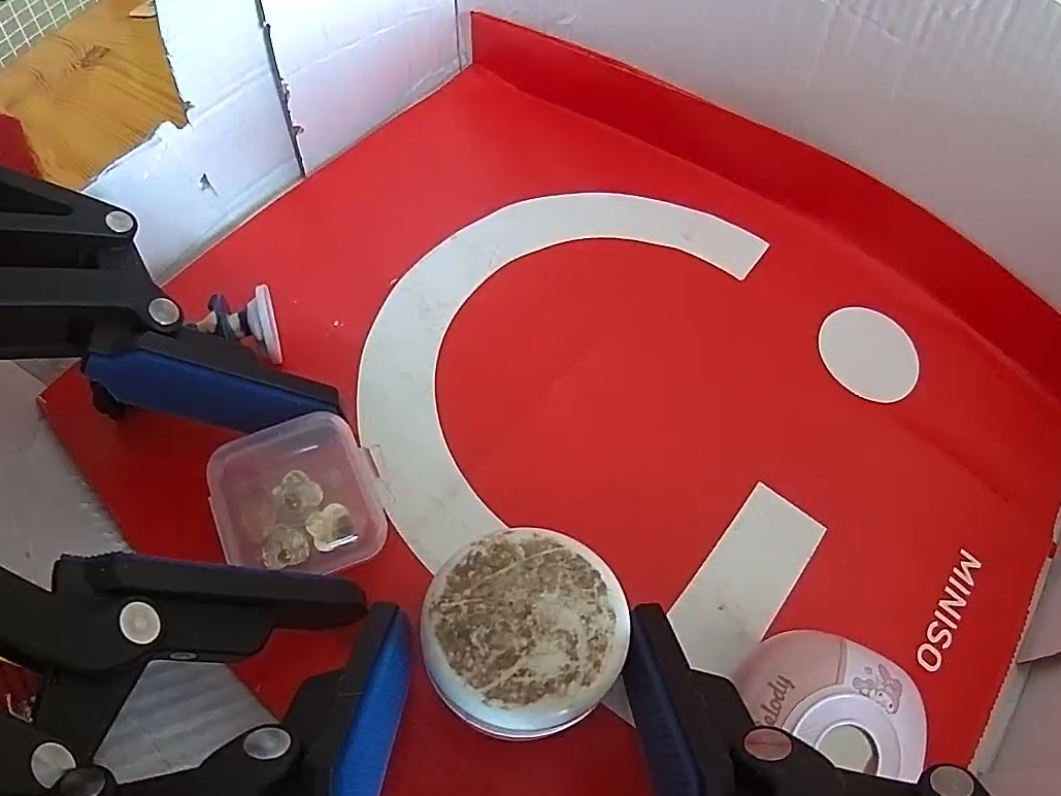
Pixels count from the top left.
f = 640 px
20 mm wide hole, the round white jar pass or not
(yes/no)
No

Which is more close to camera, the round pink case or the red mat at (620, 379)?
The round pink case

